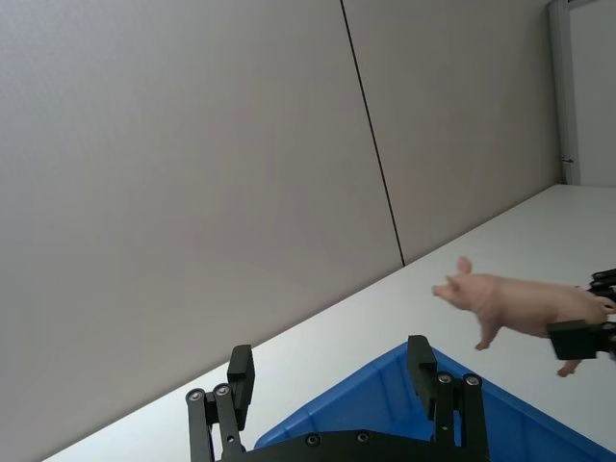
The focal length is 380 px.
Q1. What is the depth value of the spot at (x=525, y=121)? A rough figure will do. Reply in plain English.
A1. The range from the camera to the spot at (x=525, y=121) is 703 mm.

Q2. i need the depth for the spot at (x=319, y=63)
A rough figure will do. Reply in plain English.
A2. The distance between the lens and the spot at (x=319, y=63) is 527 mm.

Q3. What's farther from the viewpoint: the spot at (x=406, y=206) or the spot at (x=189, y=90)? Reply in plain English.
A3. Ranking the spot at (x=406, y=206) and the spot at (x=189, y=90) by depth, the farther comes out as the spot at (x=406, y=206).

